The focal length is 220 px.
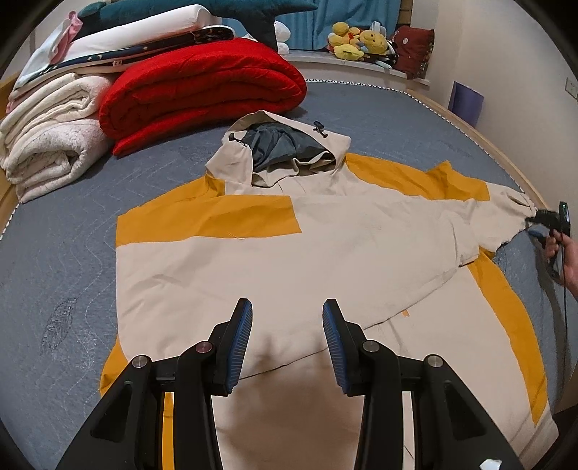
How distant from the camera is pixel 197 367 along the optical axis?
0.066 meters

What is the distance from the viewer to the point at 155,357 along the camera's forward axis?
0.566 feet

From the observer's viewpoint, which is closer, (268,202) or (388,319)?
(388,319)

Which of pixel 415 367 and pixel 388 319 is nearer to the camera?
pixel 415 367

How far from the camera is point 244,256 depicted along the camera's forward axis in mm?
263

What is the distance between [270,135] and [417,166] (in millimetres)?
350

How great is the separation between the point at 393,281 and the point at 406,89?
129.7cm

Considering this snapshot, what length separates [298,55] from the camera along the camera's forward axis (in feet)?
2.543

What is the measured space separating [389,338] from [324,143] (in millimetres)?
311

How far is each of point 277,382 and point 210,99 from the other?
597mm

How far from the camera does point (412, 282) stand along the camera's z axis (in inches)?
9.86

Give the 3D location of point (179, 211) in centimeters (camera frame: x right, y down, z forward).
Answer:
(-15.9, -4.8, 29.7)

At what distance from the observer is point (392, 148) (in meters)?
0.489

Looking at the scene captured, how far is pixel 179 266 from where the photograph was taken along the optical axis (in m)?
0.245

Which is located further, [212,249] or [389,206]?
[389,206]

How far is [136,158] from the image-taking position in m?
0.461

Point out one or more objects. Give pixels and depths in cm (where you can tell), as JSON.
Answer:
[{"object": "jacket", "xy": [274, 260], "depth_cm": 26.4}, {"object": "grey bed", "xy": [54, 260]}, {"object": "red quilt", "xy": [202, 86], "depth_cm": 40.7}]

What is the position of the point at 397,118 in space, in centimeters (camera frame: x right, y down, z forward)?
(40.0, -46.0, 64.0)
